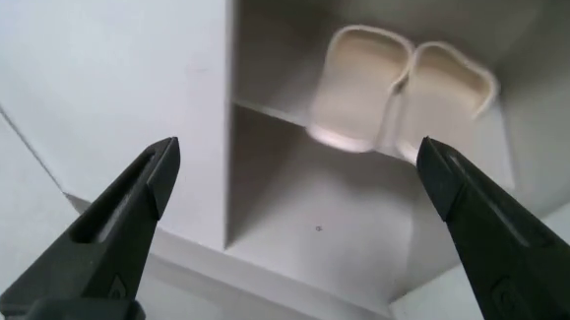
In terms of distance from the camera, does the point at (214, 113) exceed the bottom shelf @ (330, 224)?
(A) No (B) Yes
=> (A) No
Please tell me whether the point at (300, 94) or the point at (190, 104) is farther from the camera.
(A) the point at (300, 94) (B) the point at (190, 104)
=> (A) the point at (300, 94)
Find the distance between the point at (475, 100) and the camera.
(A) 0.38 metres (B) 0.67 metres (C) 1.21 metres (D) 2.17 metres
=> (A) 0.38 metres
